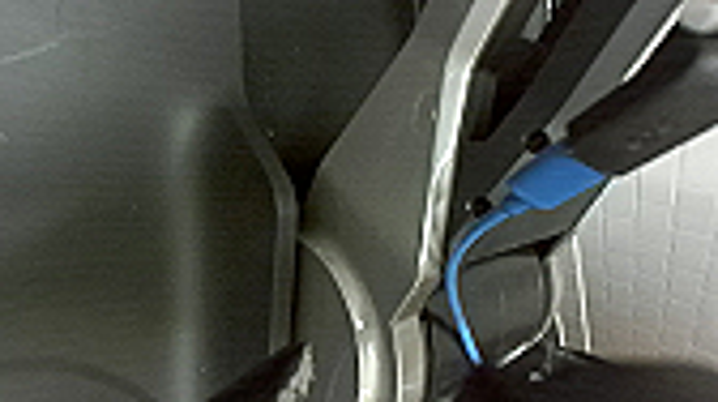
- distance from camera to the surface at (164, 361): 181 mm
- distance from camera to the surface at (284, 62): 247 mm
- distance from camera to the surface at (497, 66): 154 mm
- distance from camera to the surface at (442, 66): 147 mm
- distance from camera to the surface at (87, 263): 158 mm
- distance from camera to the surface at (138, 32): 164 mm
